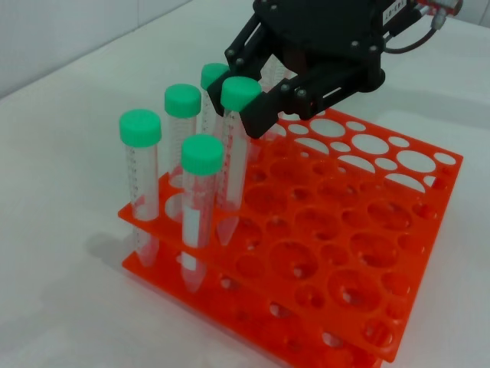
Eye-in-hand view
To get the cap located at <140, 126> more centred, should the arm rotate the camera a bit right?
no

If I poke the cap located at <140, 126> on its left side, will it slide toward the centre of the photo?
yes

